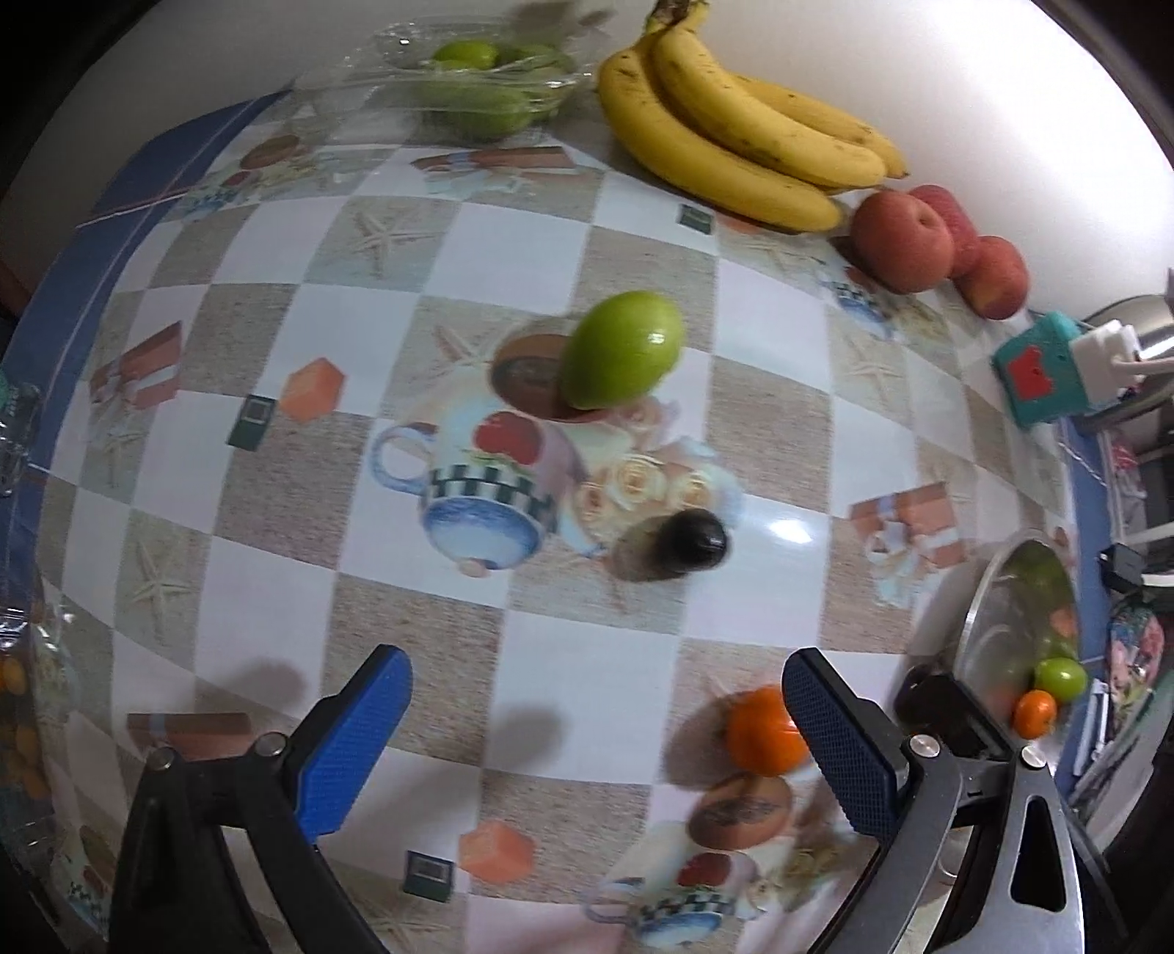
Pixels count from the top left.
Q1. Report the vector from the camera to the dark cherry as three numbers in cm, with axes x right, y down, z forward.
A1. 3.3, 0.9, 15.4

